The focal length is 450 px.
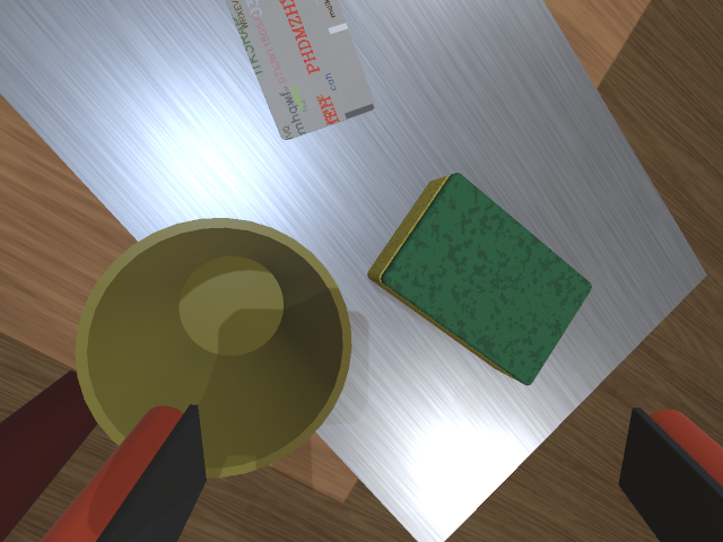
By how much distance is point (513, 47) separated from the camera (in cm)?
25.9

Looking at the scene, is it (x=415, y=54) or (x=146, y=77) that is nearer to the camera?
(x=146, y=77)

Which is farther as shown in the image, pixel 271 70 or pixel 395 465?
pixel 395 465

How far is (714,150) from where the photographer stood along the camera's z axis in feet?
4.186

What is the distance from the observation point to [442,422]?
264 millimetres

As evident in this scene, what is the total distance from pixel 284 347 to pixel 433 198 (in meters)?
0.104

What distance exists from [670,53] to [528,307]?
137.4 centimetres

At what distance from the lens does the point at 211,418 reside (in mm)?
168

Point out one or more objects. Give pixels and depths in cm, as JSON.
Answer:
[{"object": "card", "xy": [303, 62], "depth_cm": 23.0}, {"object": "cup", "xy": [217, 340], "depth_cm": 22.6}, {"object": "sponge", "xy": [480, 278], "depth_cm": 22.8}]

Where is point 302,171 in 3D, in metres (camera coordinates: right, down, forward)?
(-0.031, -0.052, 0.234)

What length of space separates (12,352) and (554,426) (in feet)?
3.305

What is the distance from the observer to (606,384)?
1.241 m

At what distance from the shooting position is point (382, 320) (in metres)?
0.251

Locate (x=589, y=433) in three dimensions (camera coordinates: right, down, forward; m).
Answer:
(0.627, 0.447, 1.238)

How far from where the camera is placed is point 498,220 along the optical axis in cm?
22.8

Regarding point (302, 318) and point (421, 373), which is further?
point (421, 373)

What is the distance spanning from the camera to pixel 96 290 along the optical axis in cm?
12.8

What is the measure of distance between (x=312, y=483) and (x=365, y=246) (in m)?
0.134
